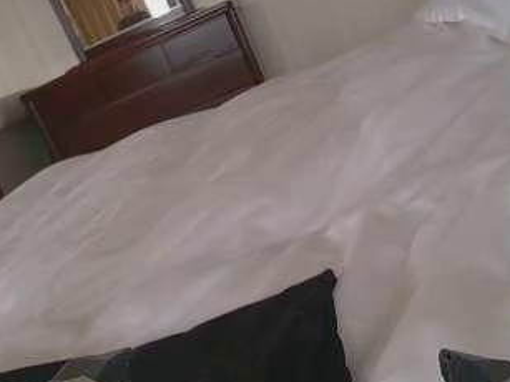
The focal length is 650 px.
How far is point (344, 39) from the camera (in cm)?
358.3
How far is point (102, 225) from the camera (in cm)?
90.8
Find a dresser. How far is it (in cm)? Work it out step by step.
Position in the image: (173, 70)
Edges: (35, 120), (248, 41)
Size in pixels = sqrt((248 - 35)^2 + (120 - 41)^2) = 227 px
True size: about 115.5 cm
Distance = focal length * true size / size in pixels = 650 * 115.5 / 227 = 330.7 cm
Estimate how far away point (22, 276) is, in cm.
83.7
